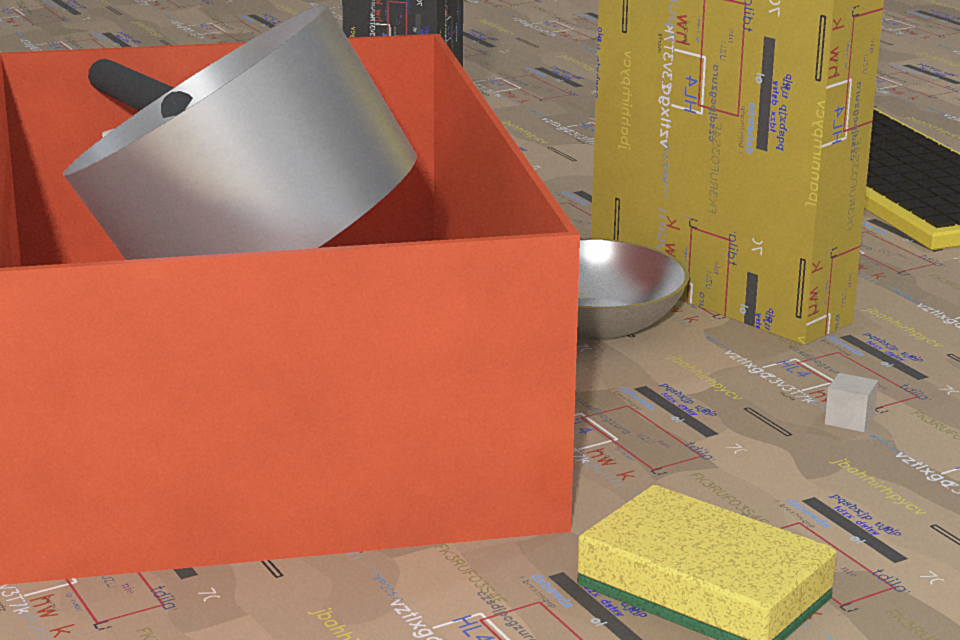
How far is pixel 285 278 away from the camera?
90.6 centimetres

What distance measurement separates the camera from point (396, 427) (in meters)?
0.949

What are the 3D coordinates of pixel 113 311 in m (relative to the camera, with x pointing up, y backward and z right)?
(0.004, -0.895, -0.177)

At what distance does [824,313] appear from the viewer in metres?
1.228

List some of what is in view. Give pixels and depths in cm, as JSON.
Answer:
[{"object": "cube", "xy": [851, 402], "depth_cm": 110.3}, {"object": "pot", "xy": [244, 148], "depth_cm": 93.4}]

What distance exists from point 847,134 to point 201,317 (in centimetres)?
47.9

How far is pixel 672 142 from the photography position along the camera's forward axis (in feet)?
4.122

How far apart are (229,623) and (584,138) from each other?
2.662ft

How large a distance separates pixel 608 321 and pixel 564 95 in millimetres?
597

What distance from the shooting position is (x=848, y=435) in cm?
110.3

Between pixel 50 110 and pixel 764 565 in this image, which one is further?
pixel 50 110

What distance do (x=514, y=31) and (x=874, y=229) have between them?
2.130 feet

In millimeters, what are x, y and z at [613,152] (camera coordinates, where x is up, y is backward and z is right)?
(117, -1298, 93)

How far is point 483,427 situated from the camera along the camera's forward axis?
0.959m

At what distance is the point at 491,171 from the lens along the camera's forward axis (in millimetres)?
1116

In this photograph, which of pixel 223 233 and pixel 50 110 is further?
pixel 50 110

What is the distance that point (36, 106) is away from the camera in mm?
1247

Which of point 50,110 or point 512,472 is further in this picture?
point 50,110
